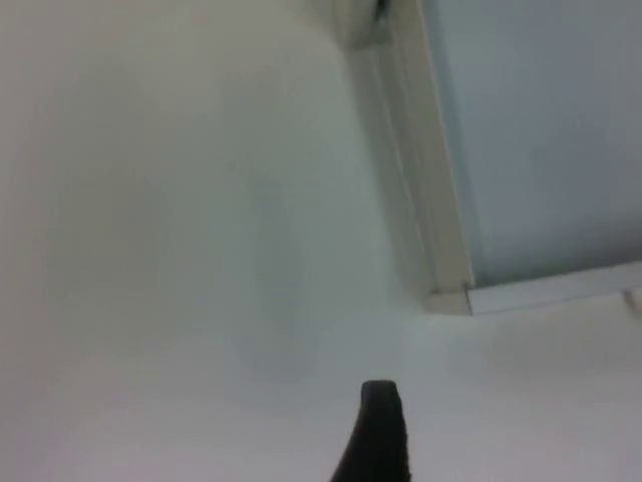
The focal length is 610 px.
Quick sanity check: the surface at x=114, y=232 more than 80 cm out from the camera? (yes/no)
No.

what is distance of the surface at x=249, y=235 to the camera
35.2 cm.

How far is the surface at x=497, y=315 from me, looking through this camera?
34.8 cm.

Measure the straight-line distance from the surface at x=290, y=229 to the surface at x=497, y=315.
12.7 cm.

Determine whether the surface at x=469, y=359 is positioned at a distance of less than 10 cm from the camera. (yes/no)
No.

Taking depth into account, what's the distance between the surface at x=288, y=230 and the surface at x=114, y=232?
9.8 cm.

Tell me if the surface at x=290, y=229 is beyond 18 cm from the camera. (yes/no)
Yes.

